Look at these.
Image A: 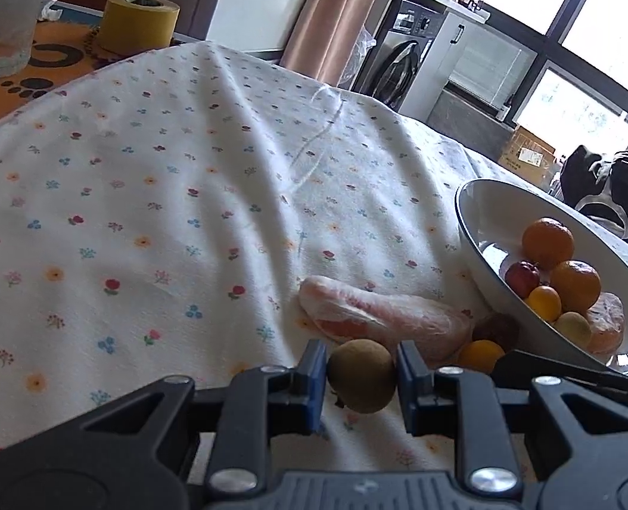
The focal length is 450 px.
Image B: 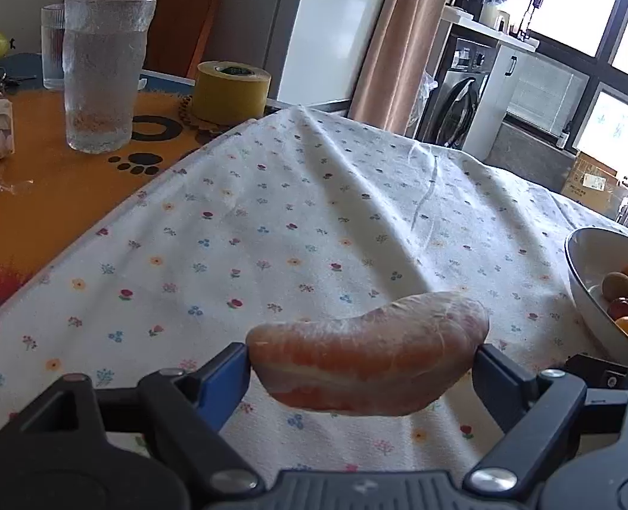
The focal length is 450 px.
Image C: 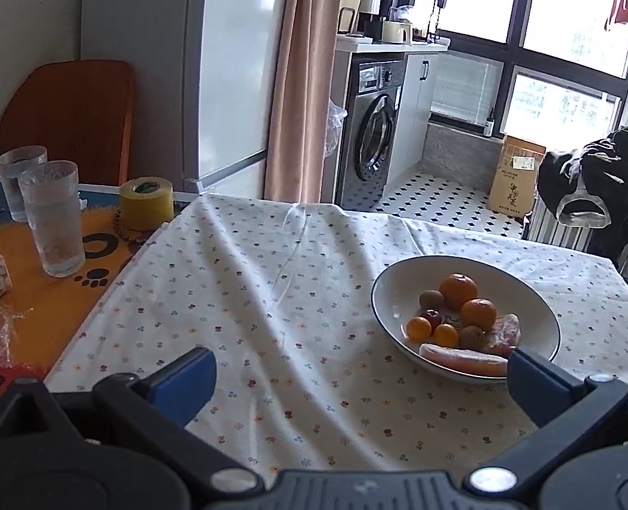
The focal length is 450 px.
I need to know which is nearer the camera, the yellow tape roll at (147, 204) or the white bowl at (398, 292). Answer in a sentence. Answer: It looks like the white bowl is nearer.
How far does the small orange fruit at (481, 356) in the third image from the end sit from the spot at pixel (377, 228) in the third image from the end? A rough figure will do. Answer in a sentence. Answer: My estimate is 0.12 m.
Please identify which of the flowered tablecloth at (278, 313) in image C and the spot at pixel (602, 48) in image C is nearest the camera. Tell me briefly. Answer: Going with the flowered tablecloth at (278, 313) in image C.
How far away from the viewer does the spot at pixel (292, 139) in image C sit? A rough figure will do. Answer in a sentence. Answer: Its depth is about 1.40 m.
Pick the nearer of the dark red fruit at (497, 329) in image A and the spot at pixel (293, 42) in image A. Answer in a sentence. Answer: That would be the dark red fruit at (497, 329) in image A.
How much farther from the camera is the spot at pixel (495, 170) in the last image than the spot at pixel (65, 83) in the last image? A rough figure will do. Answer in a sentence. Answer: The spot at pixel (495, 170) in the last image is 1.66 m farther back.
